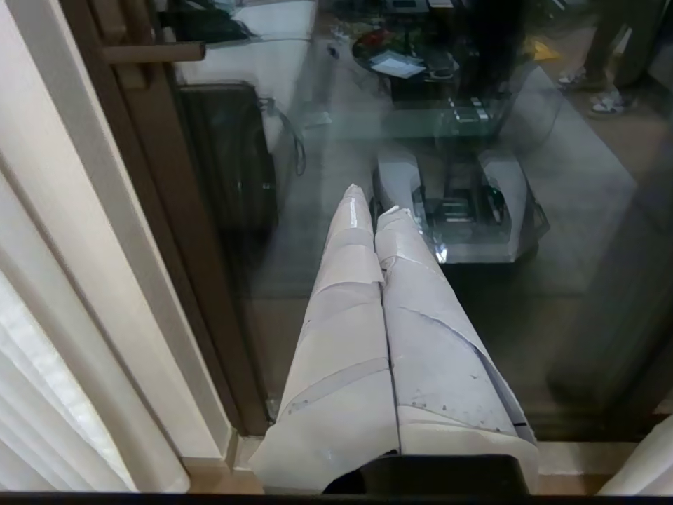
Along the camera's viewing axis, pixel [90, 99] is 55.6 centimetres out.
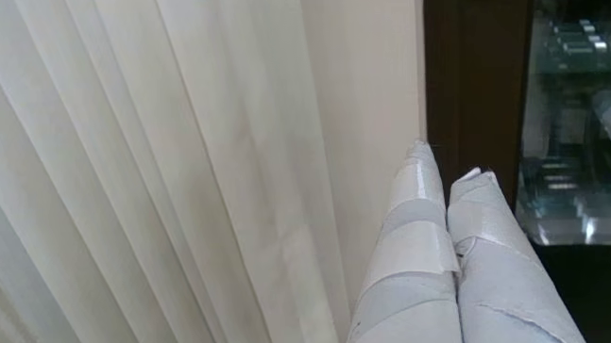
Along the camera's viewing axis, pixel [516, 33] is 55.9 centimetres out.
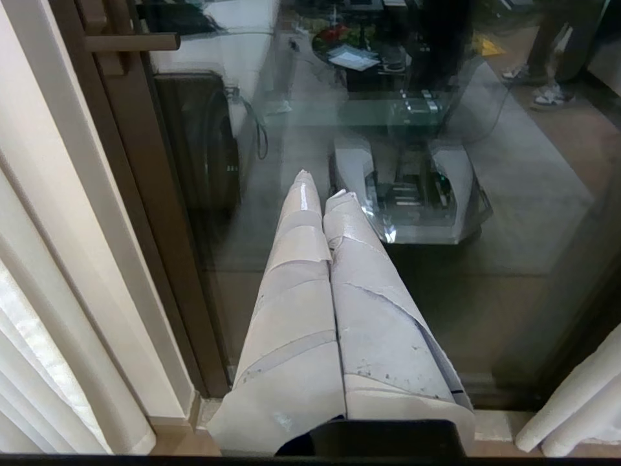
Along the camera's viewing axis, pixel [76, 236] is 63.3 centimetres out.
